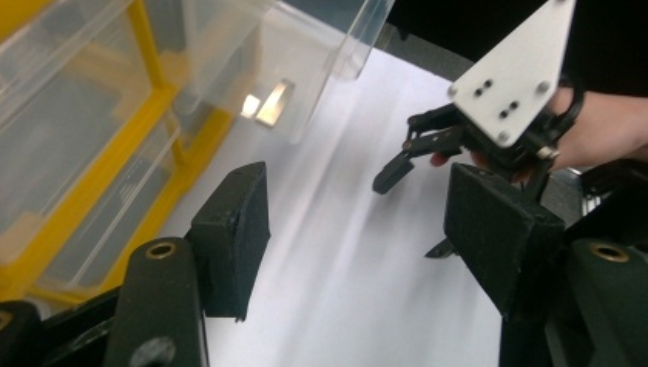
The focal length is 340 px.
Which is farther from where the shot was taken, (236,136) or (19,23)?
(236,136)

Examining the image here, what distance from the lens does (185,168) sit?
28.6 centimetres

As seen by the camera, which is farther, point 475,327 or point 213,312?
point 475,327

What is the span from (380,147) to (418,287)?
15.2 cm

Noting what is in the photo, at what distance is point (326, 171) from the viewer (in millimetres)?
344

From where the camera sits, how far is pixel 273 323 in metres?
0.271

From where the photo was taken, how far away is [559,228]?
0.224 ft

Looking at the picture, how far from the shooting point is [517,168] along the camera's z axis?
23.8 cm

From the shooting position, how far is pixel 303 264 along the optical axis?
0.976ft

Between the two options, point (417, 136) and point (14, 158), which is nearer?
point (14, 158)

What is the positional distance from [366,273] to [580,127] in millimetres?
204

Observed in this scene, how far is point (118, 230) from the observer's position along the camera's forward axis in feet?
0.747

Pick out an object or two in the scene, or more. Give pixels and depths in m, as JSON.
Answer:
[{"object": "pulled-out drawer", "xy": [298, 68], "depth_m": 0.185}]

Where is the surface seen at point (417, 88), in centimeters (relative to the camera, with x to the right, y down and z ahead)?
(11.7, -11.9, 42.0)

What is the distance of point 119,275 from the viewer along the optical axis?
0.237m

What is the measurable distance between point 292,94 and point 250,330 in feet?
0.612

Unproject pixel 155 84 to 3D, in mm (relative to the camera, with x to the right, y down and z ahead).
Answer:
(-98, -58, 193)
